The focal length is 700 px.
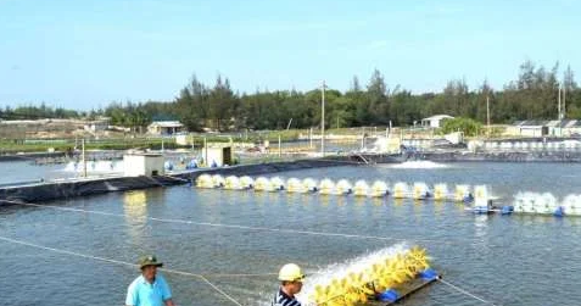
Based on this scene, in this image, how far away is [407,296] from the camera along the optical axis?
1460 centimetres

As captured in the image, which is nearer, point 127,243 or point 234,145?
point 127,243

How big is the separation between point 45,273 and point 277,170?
29.1 meters

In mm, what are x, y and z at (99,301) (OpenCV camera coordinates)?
(-3985, 3098, 14635)

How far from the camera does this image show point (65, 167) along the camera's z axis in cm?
5142

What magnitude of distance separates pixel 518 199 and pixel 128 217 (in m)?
14.7

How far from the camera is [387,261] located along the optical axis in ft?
51.4

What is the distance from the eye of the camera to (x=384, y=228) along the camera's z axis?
23408 mm

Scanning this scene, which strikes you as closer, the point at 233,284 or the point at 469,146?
the point at 233,284

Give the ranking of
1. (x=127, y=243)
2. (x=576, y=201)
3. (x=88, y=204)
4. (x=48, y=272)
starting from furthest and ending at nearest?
(x=88, y=204) > (x=576, y=201) > (x=127, y=243) > (x=48, y=272)

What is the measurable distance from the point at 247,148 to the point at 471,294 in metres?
53.7

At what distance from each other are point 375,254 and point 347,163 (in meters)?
33.6

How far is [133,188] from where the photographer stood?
35.2 metres

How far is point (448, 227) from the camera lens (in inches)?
916

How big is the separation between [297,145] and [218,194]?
45585 mm

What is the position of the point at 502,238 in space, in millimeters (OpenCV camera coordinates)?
(6429, 2586, 21112)

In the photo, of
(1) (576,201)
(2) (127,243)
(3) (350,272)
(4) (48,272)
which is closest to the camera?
(3) (350,272)

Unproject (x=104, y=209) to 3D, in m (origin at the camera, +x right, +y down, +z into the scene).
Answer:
(-7.69, 2.31, 29.03)

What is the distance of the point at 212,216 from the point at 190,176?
12.1 m

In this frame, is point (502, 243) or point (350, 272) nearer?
point (350, 272)

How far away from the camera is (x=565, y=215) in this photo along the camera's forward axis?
24.8m

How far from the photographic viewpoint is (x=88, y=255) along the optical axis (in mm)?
19468

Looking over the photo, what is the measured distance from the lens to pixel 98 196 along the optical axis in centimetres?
3305
